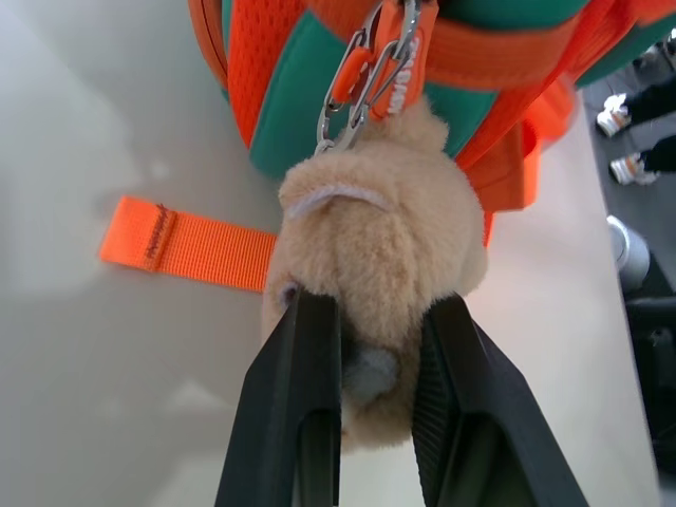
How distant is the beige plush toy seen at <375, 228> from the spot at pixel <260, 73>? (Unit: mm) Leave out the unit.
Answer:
62
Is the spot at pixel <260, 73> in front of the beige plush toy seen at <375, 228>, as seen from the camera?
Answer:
No
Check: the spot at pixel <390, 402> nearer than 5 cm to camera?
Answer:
No
